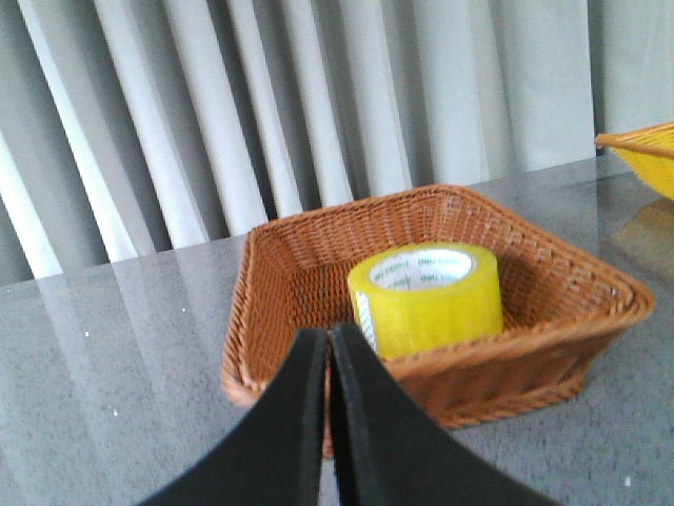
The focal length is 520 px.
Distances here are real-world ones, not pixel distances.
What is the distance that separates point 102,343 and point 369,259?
28.6 cm

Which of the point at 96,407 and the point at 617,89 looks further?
the point at 617,89

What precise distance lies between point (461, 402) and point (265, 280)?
221 millimetres

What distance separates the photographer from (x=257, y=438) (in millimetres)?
71

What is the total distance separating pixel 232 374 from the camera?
0.929 ft

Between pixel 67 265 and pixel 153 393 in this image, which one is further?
pixel 67 265

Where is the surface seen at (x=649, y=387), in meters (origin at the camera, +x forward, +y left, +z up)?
(0.311, -0.186, -0.094)

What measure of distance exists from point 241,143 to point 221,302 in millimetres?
288

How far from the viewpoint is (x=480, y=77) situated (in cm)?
75.6

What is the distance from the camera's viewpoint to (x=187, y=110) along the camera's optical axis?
0.760 meters

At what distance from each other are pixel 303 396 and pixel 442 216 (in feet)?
1.621

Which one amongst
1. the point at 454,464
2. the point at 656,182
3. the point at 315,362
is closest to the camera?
the point at 454,464

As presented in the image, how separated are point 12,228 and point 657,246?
83.4cm

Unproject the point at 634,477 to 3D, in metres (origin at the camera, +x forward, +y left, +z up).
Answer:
(0.255, -0.145, -0.121)

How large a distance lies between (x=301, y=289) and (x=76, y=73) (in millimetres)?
451

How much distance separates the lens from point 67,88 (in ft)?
2.267

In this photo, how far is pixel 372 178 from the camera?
2.608 feet

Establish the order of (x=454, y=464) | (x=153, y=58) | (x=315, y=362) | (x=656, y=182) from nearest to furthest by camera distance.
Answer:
(x=454, y=464), (x=315, y=362), (x=656, y=182), (x=153, y=58)

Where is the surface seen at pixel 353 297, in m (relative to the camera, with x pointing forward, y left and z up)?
(0.379, -0.011, -0.050)

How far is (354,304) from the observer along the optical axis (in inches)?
15.11

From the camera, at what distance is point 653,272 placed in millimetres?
444

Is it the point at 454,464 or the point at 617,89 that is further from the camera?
the point at 617,89

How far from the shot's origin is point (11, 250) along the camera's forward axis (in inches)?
30.65
